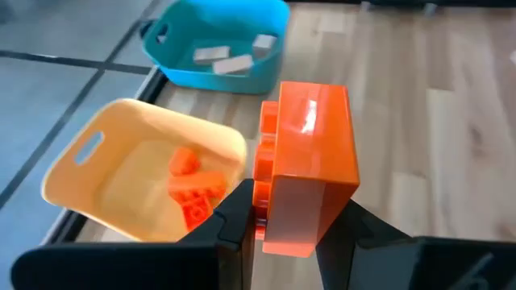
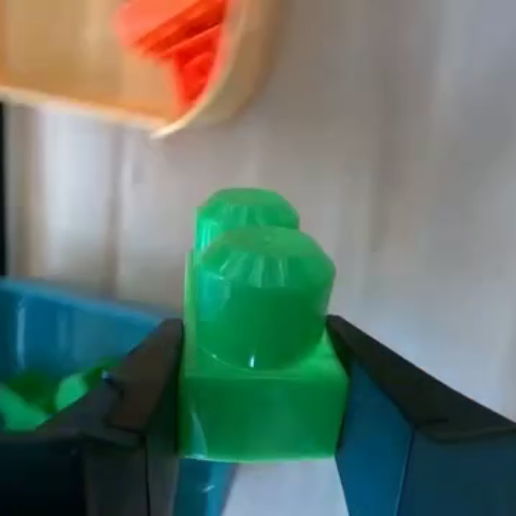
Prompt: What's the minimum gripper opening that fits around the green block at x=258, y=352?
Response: It measures about 28 mm.

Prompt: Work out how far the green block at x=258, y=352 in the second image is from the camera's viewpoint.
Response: 84 mm from the camera.

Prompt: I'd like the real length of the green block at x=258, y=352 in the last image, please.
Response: Approximately 63 mm.

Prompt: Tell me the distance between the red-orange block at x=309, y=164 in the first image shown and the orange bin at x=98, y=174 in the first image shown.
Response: It comes to 352 mm.

